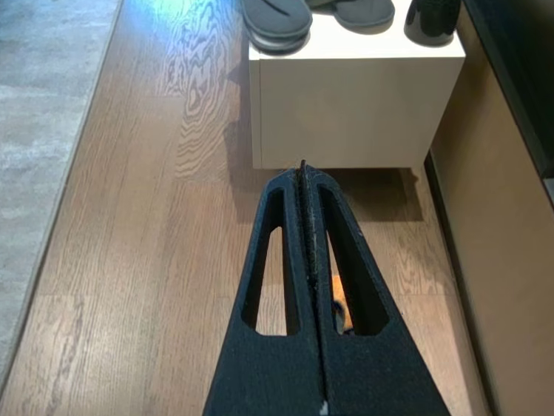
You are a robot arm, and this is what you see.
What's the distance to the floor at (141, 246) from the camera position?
107.5 centimeters
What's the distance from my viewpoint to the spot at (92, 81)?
139.8 centimeters
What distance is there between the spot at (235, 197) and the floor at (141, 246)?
25.3 centimeters
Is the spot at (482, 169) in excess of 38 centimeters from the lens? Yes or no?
yes
